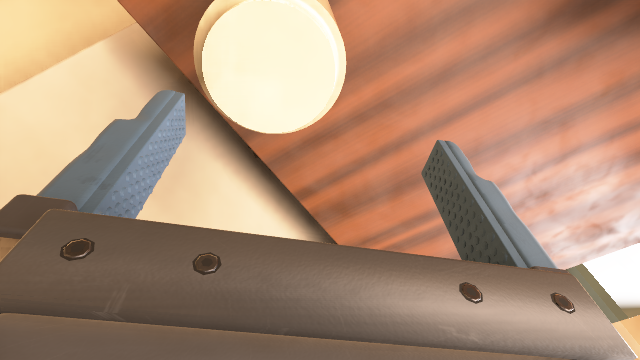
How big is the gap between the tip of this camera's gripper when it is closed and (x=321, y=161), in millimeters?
197

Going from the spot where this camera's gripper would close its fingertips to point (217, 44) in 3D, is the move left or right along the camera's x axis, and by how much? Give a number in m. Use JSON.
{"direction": "left", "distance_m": 0.041}

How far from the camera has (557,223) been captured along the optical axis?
1.369 feet

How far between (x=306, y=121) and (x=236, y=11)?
57 mm

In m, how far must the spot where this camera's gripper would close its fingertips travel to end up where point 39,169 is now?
0.17

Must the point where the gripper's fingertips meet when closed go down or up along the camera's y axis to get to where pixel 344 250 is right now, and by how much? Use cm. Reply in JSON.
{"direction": "down", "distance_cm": 3.4}

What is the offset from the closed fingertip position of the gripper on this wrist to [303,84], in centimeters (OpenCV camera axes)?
(-0.5, -2.5, 0.5)

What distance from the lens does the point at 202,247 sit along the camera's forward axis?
6.1 cm

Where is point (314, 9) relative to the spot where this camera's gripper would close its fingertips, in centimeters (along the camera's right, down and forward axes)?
(0.0, -5.5, -0.5)

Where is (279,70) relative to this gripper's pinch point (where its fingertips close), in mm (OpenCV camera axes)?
(-16, -30, 1)

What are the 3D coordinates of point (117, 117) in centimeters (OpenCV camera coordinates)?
(-16.3, -5.0, 27.0)

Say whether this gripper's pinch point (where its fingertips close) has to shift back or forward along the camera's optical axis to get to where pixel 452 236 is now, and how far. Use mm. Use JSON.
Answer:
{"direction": "back", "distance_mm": 22}

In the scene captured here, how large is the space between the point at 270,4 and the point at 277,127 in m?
0.06

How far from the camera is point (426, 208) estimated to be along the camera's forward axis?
39.4 cm

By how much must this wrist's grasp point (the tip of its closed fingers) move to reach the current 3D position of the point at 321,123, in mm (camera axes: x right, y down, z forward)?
(4, -35, 172)

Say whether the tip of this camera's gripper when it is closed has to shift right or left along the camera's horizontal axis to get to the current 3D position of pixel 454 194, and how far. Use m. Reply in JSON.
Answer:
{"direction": "right", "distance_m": 0.056}

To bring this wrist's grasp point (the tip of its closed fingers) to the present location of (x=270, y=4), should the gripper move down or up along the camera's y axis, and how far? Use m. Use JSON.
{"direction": "up", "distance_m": 0.052}

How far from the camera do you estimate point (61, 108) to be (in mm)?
229

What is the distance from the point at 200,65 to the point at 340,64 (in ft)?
0.22

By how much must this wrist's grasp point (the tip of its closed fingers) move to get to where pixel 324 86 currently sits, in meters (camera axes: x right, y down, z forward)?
(0.005, -0.024, 0.006)
